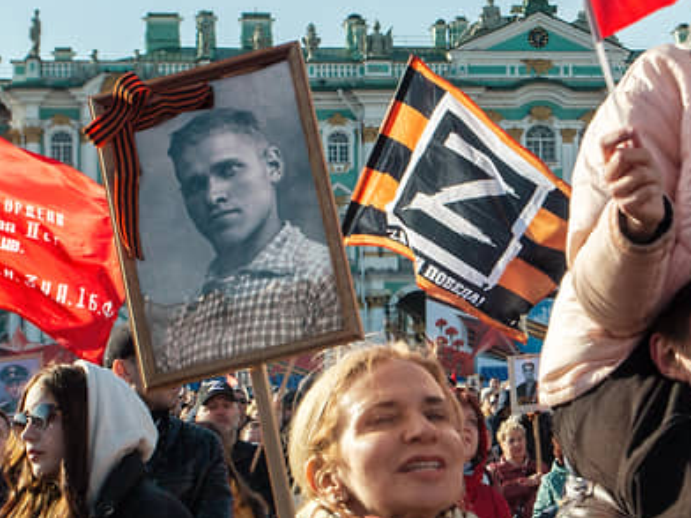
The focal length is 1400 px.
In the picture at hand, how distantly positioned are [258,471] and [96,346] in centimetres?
110

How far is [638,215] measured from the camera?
1992mm

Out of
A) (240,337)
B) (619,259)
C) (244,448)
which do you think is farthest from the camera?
(244,448)

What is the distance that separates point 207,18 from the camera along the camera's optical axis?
51361mm

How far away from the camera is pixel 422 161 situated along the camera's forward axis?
8.01 meters

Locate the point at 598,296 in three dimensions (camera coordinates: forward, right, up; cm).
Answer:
(213, 39, -6)

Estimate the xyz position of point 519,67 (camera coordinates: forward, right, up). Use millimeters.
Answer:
(47762, 5974, 6589)

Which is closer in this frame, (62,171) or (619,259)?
(619,259)

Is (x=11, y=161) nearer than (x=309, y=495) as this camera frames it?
No

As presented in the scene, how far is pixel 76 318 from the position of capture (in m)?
7.22

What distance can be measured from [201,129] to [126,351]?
3.96m

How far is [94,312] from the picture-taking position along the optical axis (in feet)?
23.9

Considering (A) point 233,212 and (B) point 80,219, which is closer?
(A) point 233,212

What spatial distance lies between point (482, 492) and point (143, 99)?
3785 millimetres

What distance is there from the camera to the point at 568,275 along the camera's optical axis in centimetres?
225

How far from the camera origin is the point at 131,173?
8.18 feet

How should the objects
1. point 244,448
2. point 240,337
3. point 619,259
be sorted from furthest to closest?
point 244,448, point 240,337, point 619,259

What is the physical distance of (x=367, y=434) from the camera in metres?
2.47

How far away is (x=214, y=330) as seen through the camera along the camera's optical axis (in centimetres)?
243

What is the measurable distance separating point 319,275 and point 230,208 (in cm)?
20

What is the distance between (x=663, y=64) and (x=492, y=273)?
211 inches

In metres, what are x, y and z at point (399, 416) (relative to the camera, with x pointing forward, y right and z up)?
(2.49, 0.10, -0.28)

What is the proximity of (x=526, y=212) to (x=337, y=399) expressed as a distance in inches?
203
